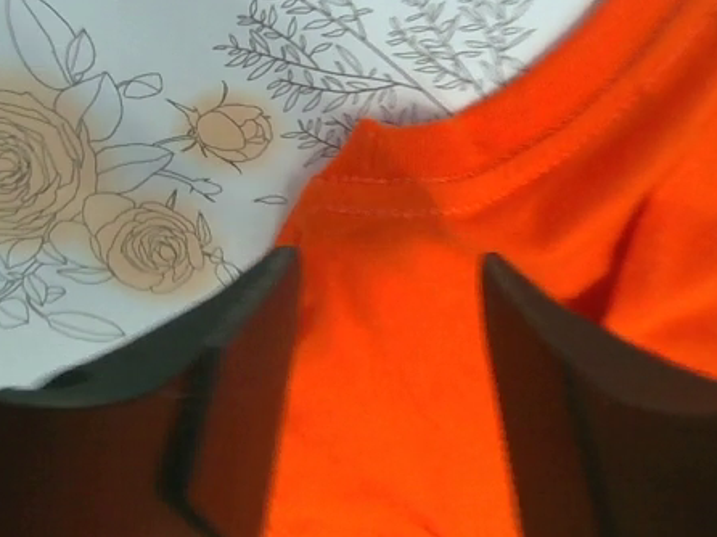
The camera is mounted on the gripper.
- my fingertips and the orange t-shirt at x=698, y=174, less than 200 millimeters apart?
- Yes.
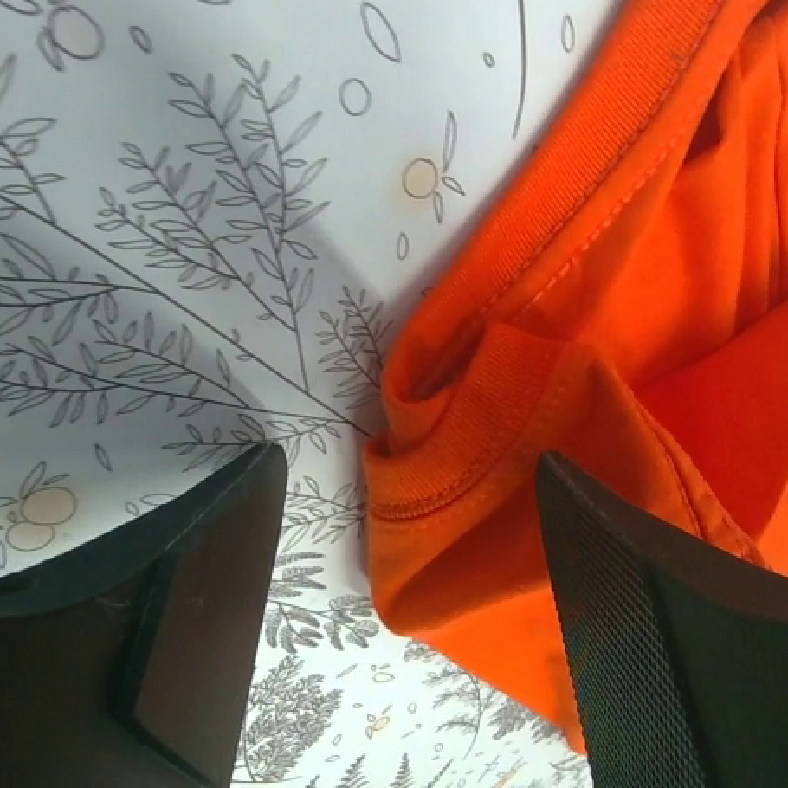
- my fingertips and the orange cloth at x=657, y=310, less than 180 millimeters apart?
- Yes.
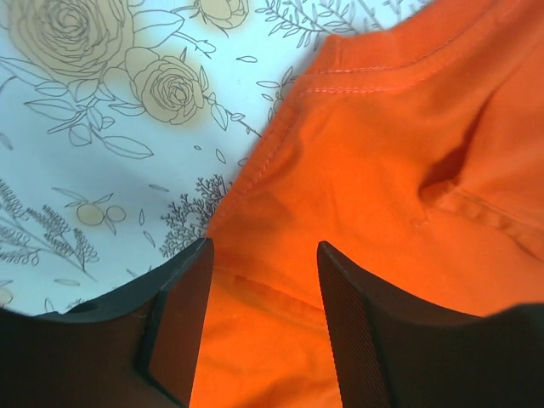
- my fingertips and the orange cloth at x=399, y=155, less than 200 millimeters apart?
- Yes.
